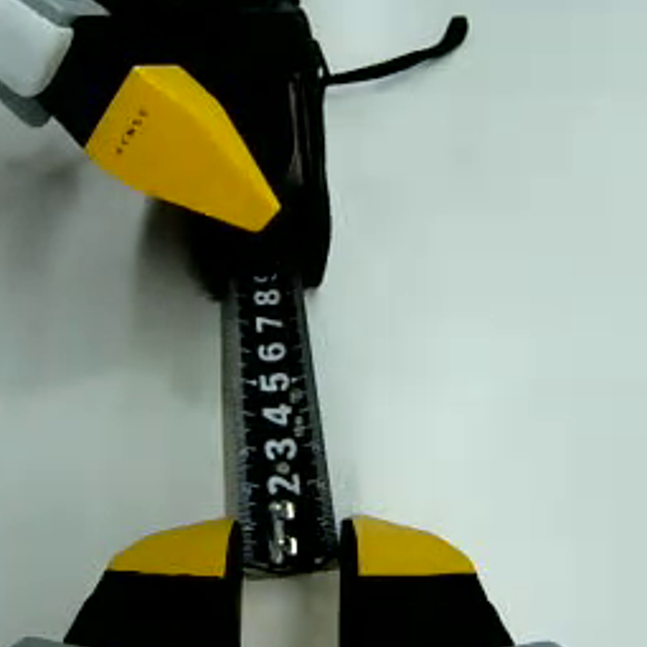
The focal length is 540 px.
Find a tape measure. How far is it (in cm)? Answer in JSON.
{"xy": [277, 488], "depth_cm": 11.4}
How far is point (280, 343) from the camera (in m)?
0.147
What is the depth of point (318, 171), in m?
0.162
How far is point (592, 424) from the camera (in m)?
0.144
